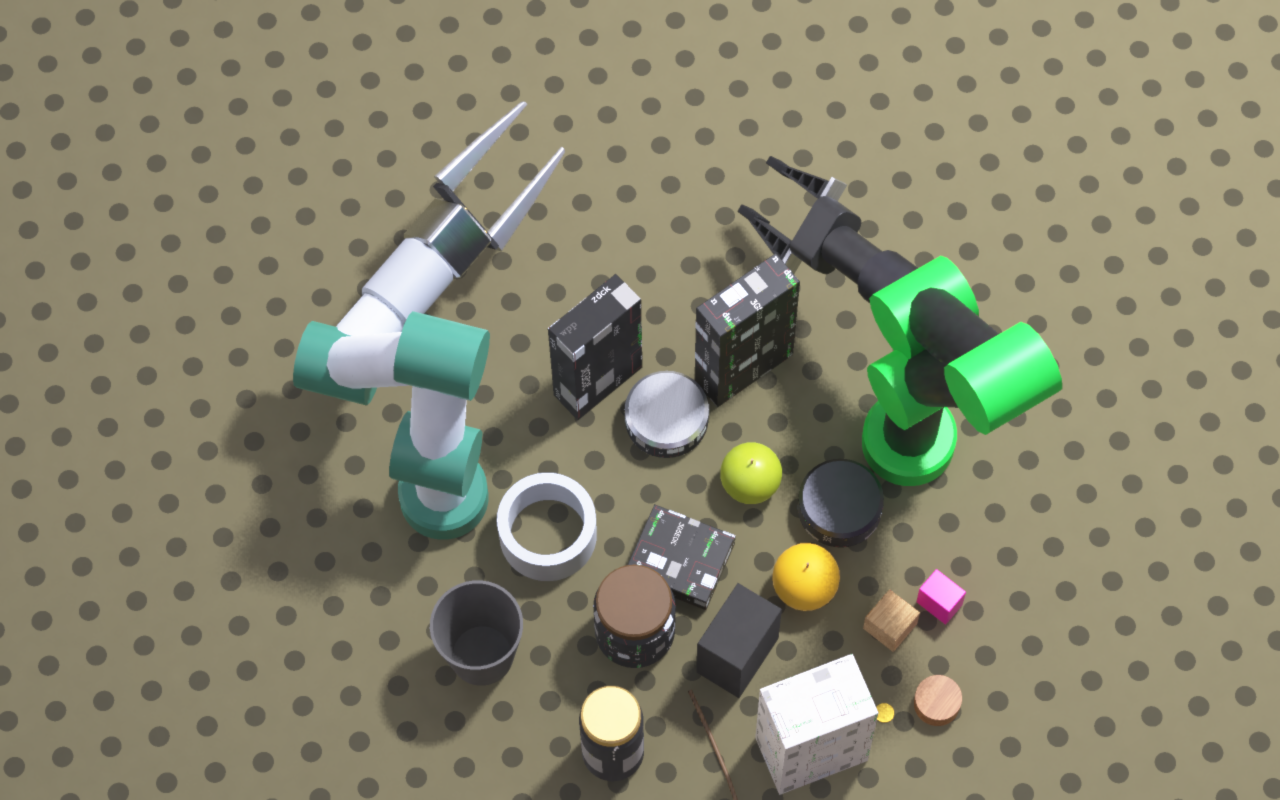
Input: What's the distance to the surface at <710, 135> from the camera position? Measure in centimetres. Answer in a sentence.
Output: The camera is separated from the surface at <710, 135> by 326 cm.
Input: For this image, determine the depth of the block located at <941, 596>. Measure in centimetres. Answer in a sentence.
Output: The block located at <941, 596> is at a depth of 302 cm.
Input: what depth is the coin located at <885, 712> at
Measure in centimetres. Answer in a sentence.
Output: The camera sees the coin located at <885, 712> at a depth of 302 cm.
